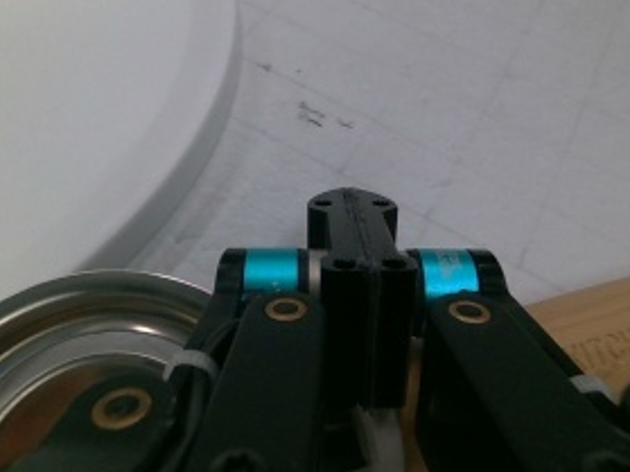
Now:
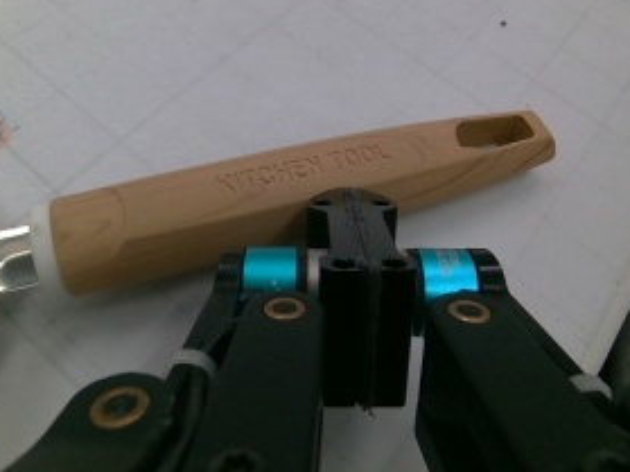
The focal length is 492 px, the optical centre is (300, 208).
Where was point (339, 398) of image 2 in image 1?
on the gripper
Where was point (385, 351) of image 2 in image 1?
on the gripper
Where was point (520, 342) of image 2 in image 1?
on the gripper
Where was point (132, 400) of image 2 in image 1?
on the gripper
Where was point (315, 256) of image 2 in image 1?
on the gripper
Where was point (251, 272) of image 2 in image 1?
on the gripper
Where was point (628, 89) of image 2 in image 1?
out of view
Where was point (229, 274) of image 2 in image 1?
on the gripper
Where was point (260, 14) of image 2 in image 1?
out of view
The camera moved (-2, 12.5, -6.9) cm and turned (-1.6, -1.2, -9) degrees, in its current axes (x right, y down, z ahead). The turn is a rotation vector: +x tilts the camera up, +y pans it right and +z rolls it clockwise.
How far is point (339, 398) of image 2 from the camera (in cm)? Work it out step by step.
Match in image 1: it moves with the camera, so can't triangulate
Depth ~ 7.6 cm
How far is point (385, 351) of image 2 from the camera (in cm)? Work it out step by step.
Match in image 1: it moves with the camera, so can't triangulate
Depth ~ 7.4 cm
